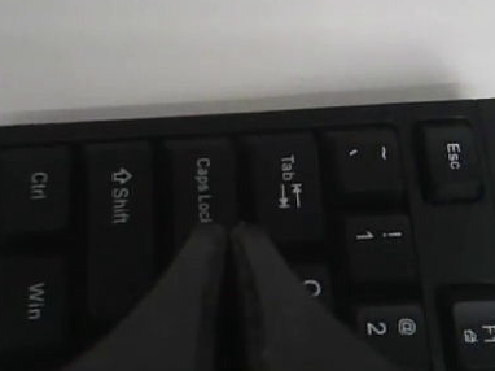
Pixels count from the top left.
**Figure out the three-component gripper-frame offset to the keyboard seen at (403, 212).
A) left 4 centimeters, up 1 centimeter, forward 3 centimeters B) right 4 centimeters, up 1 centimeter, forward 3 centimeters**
B

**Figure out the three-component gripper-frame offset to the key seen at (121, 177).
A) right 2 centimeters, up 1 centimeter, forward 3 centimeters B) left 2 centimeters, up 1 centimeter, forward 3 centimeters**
B

